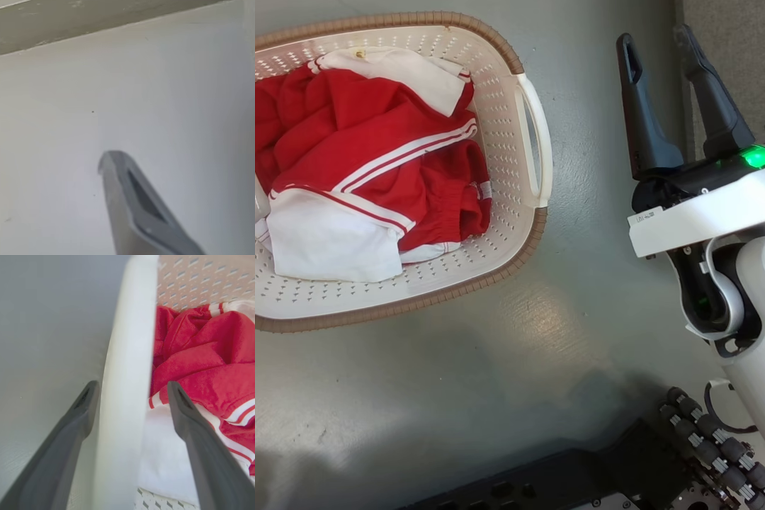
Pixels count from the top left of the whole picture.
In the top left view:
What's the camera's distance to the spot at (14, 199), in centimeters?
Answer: The depth is 43.5 centimeters.
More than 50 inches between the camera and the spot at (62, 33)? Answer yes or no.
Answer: no
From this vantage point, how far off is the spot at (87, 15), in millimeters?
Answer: It's roughly 544 millimeters from the lens.
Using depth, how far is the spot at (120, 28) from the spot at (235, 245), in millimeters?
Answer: It's about 301 millimeters.
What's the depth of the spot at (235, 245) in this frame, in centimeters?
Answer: 39.1 centimeters from the camera.
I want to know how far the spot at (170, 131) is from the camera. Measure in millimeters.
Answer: I'd estimate 466 millimeters.
